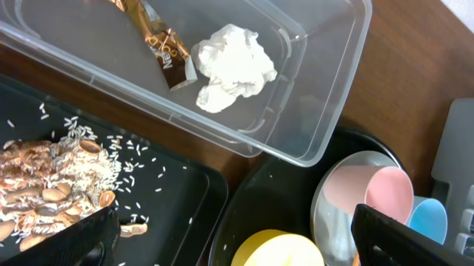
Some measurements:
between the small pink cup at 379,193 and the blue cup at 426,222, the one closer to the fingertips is the small pink cup.
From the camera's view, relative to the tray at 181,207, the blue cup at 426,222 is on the right.
